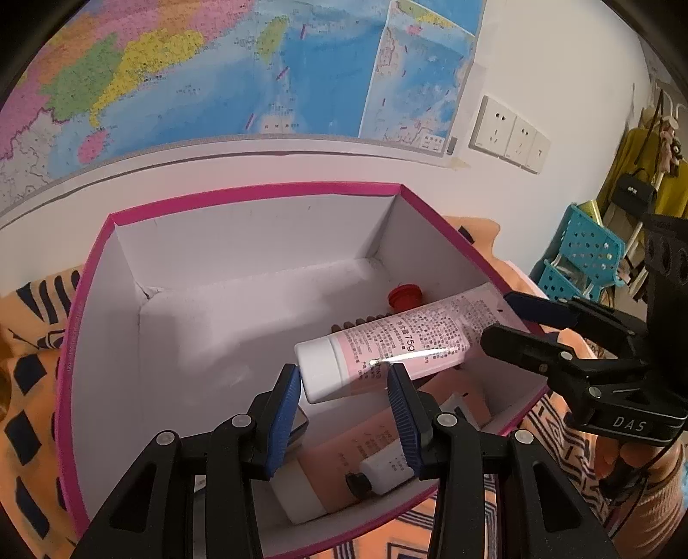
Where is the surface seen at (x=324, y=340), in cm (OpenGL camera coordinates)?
(-1.0, -1.9, -13.0)

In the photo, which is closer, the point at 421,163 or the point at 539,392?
the point at 539,392

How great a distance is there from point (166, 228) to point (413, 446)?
9.22 inches

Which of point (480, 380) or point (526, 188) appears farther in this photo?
point (526, 188)

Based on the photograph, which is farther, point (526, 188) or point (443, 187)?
point (526, 188)

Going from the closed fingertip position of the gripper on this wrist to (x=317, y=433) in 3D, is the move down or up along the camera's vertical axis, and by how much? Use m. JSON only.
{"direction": "down", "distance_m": 0.064}

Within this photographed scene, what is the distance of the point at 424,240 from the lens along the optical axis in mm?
251

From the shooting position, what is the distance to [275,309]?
250 mm

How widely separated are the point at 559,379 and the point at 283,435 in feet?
0.396

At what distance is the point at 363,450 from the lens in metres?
0.146

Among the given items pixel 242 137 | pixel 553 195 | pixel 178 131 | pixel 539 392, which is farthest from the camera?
pixel 553 195

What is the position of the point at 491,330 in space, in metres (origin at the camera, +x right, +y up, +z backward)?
(0.076, -0.014, -0.122)

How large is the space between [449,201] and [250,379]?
0.360 m

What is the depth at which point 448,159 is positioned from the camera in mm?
307

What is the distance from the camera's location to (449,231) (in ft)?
0.726

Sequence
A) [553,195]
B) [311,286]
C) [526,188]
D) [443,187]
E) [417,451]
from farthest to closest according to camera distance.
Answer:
[553,195], [526,188], [443,187], [311,286], [417,451]

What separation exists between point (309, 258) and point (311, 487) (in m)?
0.226

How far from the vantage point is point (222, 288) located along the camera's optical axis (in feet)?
0.821

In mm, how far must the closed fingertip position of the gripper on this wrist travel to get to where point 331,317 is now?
128

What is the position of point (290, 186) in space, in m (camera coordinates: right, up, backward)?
(-0.049, 0.102, -0.214)

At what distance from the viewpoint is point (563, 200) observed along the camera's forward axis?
510 millimetres

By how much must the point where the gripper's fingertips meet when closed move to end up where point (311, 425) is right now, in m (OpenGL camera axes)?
(-0.026, -0.058, -0.055)

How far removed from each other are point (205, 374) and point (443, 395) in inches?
7.57

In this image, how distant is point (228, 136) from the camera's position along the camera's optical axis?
0.189 m

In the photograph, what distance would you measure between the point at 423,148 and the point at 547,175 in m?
0.384

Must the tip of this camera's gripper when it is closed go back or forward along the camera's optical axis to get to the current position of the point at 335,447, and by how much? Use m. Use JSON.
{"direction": "forward", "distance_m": 0.020}

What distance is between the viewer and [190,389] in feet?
0.588
